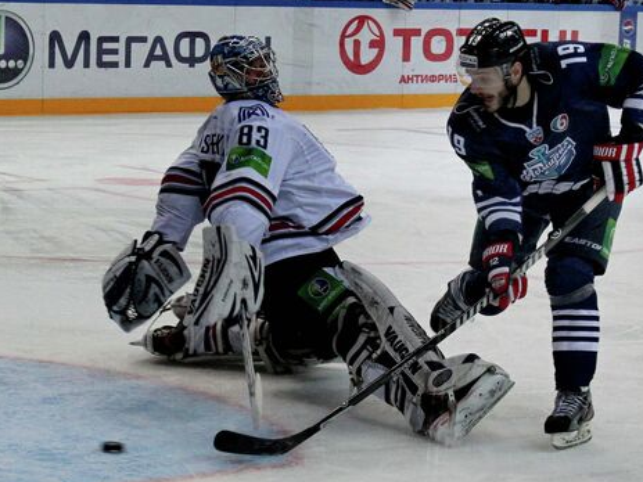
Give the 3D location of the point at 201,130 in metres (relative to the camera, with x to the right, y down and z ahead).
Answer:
(-0.32, -0.29, 8.40)

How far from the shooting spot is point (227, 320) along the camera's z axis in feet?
28.0

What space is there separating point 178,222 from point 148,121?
1495 cm

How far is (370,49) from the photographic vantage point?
2671cm

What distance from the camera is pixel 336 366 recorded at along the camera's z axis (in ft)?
29.7

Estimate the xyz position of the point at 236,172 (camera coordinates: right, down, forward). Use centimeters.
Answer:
(-21, -17, 768)

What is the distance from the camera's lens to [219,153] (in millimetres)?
8224

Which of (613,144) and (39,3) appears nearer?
(613,144)

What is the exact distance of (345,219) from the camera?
8321mm

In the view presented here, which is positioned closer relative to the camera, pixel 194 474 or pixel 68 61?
pixel 194 474

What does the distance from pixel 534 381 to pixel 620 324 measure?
1640 millimetres

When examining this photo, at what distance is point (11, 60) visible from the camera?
23.2 meters

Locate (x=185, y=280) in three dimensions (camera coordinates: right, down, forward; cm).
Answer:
(-37, 11, 862)

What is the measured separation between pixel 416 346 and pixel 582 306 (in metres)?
0.43

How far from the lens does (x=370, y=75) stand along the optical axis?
26.8 m

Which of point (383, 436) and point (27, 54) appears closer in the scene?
point (383, 436)

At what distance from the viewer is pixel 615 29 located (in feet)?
96.8

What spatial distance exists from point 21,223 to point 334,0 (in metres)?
12.6

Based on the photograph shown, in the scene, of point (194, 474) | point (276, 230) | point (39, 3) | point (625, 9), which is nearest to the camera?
point (194, 474)

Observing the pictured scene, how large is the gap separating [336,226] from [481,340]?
150 centimetres

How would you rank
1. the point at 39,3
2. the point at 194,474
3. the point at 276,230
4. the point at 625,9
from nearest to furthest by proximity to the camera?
1. the point at 194,474
2. the point at 276,230
3. the point at 39,3
4. the point at 625,9

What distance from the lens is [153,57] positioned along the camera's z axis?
24.6m

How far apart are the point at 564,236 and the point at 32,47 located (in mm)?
15940
